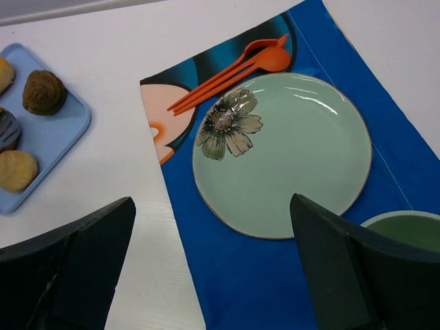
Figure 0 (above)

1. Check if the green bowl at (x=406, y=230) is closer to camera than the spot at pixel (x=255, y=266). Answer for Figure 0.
Yes
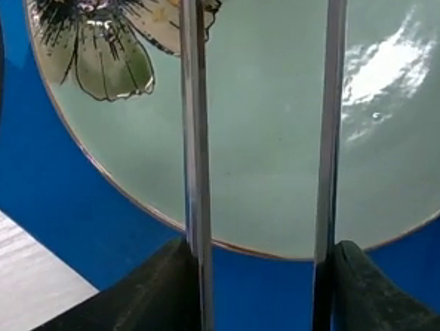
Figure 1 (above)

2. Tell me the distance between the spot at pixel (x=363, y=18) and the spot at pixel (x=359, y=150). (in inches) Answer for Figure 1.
They're about 2.0 in apart.
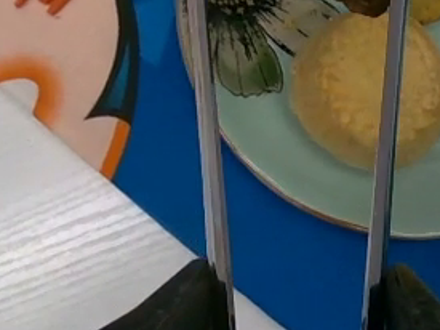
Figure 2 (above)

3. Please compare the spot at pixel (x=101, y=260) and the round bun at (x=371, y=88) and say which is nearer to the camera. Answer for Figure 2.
It's the round bun at (x=371, y=88).
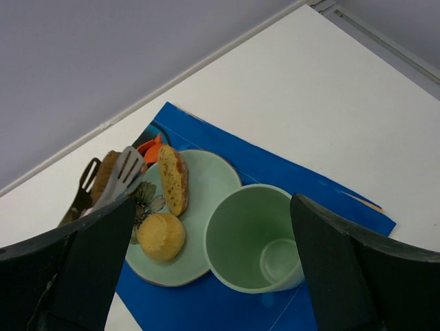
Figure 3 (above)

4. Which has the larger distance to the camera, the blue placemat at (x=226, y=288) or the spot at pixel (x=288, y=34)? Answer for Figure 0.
The spot at pixel (x=288, y=34) is deeper.
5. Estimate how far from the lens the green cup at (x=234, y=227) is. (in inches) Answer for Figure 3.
I'd estimate 10.3 in.
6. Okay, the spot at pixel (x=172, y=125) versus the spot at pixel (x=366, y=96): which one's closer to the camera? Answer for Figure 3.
The spot at pixel (x=366, y=96) is nearer.
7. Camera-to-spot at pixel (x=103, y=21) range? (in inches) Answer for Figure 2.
I'd estimate 11.3 in.
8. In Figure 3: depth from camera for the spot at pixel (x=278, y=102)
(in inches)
Looks like 16.9 in.
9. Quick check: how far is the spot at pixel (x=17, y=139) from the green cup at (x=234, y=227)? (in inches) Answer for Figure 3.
Somewhere around 20.8 in.
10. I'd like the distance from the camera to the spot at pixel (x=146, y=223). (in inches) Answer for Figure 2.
Somewhere near 11.3 in.
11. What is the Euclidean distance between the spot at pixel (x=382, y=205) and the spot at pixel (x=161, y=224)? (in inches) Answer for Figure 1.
Roughly 3.5 in in a straight line.
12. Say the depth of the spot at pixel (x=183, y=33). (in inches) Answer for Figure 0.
About 16.7 in from the camera.
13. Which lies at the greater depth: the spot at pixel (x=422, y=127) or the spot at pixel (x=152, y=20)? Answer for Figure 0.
The spot at pixel (x=152, y=20).
